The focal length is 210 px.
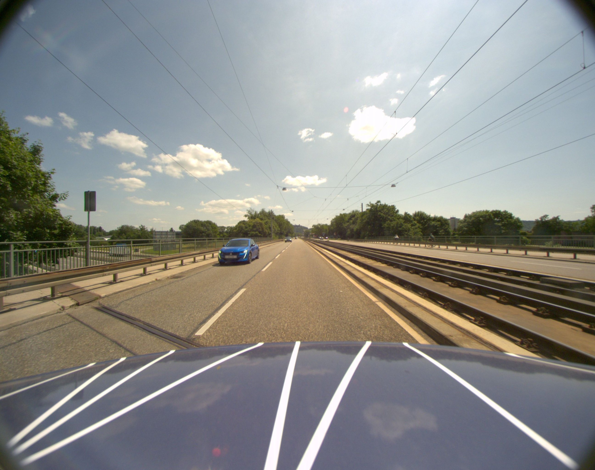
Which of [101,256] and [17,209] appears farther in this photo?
[101,256]

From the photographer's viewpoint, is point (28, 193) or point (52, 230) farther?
point (52, 230)

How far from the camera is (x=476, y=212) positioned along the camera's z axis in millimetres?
74640

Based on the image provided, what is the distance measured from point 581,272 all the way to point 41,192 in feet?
80.8

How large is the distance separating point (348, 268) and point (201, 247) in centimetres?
1574

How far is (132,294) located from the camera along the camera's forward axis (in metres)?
6.39

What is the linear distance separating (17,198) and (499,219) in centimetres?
9707

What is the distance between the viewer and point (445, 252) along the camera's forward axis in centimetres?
2174

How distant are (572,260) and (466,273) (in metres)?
11.6

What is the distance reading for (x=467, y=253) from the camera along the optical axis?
19.6m

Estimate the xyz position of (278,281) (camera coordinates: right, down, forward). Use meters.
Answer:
(-0.71, 1.59, 7.49)

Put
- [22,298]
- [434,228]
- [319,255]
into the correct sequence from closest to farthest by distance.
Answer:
[22,298] < [319,255] < [434,228]

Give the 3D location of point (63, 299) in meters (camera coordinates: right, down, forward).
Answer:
(-6.30, 1.67, 5.59)

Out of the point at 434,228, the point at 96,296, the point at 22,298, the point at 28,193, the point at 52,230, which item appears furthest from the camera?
the point at 434,228

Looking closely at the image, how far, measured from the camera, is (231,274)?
366 inches

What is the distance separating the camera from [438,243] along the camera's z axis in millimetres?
26036

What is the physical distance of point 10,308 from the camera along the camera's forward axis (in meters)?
4.94

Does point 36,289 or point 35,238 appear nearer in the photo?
point 36,289

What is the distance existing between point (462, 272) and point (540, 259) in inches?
418

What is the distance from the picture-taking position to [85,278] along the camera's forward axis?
18.3 ft

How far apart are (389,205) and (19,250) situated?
6323cm

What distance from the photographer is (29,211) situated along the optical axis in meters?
8.76

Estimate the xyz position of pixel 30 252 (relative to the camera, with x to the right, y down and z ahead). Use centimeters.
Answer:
(-1131, 62, 882)
